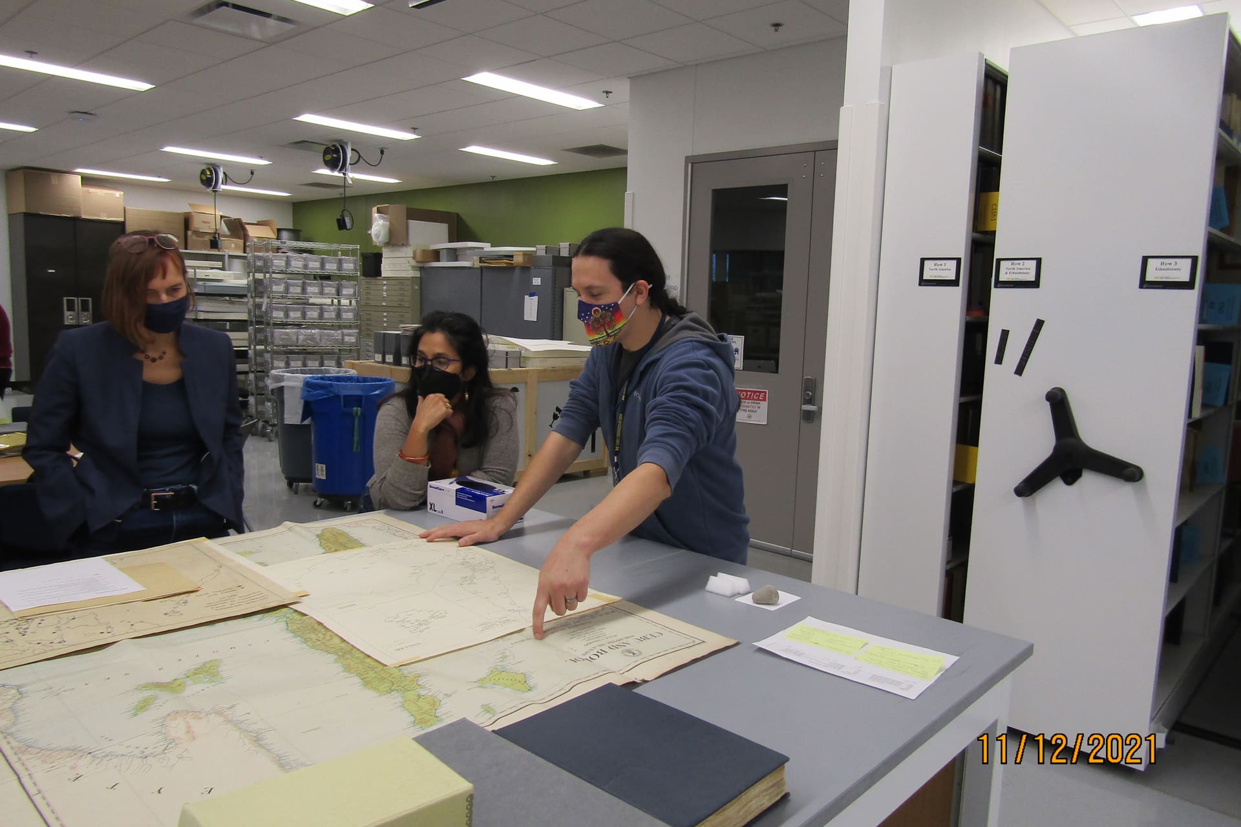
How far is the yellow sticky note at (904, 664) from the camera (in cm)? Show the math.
Endpoints: (858, 655), (942, 670)
True span ≈ 13.0 cm
Span in the image = sqrt((942 - 858)^2 + (670 - 655)^2) = 85 px
Focal length ≈ 810 px
Distance from the camera = focal length * true span / span in the image = 810 * 13.0 / 85 = 123.9 cm
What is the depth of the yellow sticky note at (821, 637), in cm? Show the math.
Endpoints: (788, 630), (861, 648)
True span ≈ 12.2 cm
Span in the image = sqrt((861 - 788)^2 + (648 - 630)^2) = 75 px
Distance from the camera = focal length * true span / span in the image = 810 * 12.2 / 75 = 131.8 cm
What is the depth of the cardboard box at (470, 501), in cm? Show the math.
Endpoints: (427, 490), (513, 490)
True span ≈ 20.9 cm
Span in the image = 513 - 427 = 86 px
Distance from the camera = focal length * true span / span in the image = 810 * 20.9 / 86 = 196.8 cm
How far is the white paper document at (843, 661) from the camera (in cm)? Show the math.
Endpoints: (774, 634), (938, 677)
True span ≈ 26.1 cm
Span in the image = sqrt((938 - 774)^2 + (677 - 634)^2) = 170 px
Distance from the camera = focal length * true span / span in the image = 810 * 26.1 / 170 = 124.4 cm
